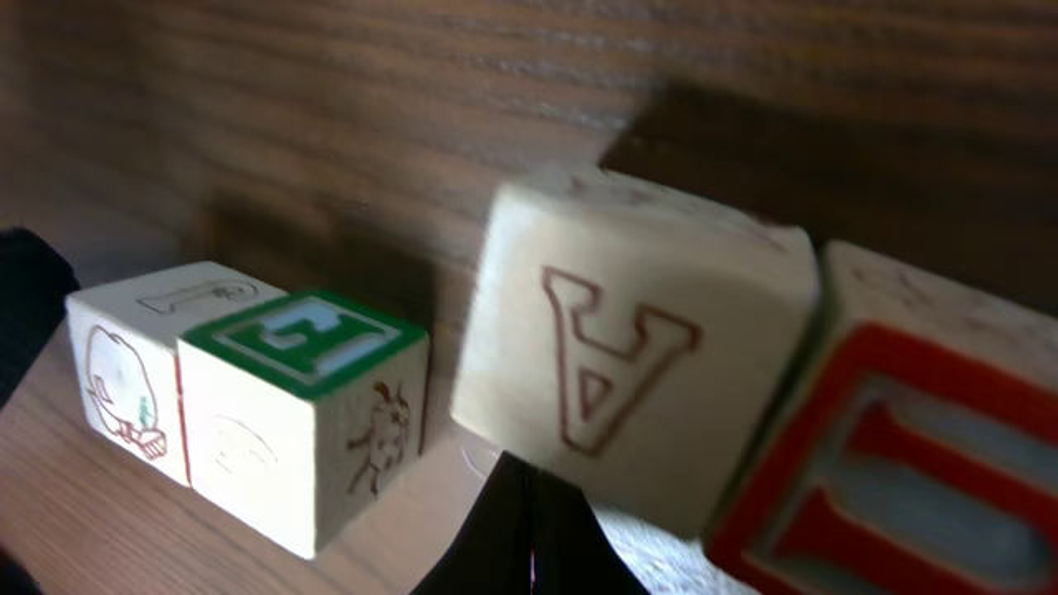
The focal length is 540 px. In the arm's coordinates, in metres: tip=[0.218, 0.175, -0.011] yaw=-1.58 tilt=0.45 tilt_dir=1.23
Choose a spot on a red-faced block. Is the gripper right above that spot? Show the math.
Red-faced block: at (895, 498)
Spot straight below the gripper: (532, 479)
Error right in the picture ≈ 0.047 m
Error up in the picture ≈ 0.031 m, after correcting for the viewing angle (in raw pixels, the point is below the landing spot)
Picture right, in the arm's axes = (cos(yaw), sin(yaw)) = (cos(-1.58), sin(-1.58)) = (-0.009, -1.000)
Picture up, in the arm's axes = (-sin(yaw), cos(yaw)) = (1.000, -0.009)
Move = error right * picture right + error up * picture up = 0.047 * (-0.009, -1.000) + 0.031 * (1.000, -0.009) = (0.031, -0.047) m
Target = tip + move = (0.218, 0.175) + (0.031, -0.047) = (0.249, 0.128) m
Length of the move = sqrt(0.031^2 + (-0.047)^2) = 0.056 m
Lined up (within 0.02 m)? 0.056 >= 0.02, so no
